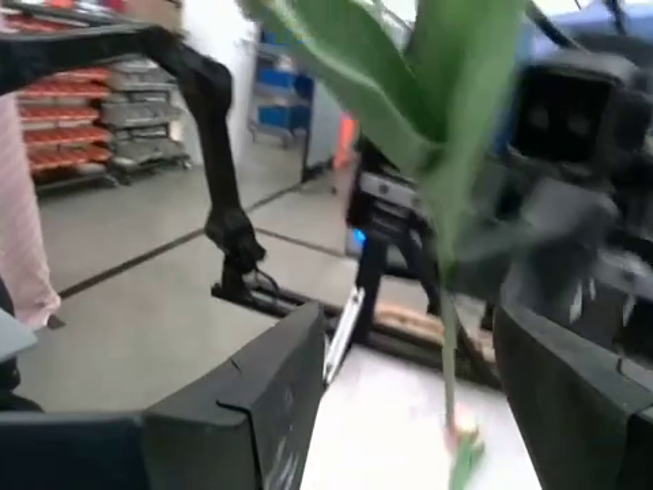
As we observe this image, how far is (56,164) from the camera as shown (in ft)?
10.484

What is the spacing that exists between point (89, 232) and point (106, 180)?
3.256ft

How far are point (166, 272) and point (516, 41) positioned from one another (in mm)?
2582

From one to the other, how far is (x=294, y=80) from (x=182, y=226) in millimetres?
2698

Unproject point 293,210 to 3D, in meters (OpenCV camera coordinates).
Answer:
(-0.268, -0.290, 3.735)

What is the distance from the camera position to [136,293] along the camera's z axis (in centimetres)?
226.8

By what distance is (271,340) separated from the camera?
0.270ft

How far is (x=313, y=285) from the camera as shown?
2.632 m

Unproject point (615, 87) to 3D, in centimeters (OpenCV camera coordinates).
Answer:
(12.2, -6.7, 17.3)

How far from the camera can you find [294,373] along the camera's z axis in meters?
0.080

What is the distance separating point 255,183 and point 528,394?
4.346 metres

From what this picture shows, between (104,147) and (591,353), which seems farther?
(104,147)

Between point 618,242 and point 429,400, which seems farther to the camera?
point 429,400

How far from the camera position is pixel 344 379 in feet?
2.172

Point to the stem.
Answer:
(450, 313)

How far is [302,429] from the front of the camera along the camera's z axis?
0.088 metres

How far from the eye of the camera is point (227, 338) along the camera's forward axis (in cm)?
202.8

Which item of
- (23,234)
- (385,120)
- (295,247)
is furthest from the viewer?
(295,247)
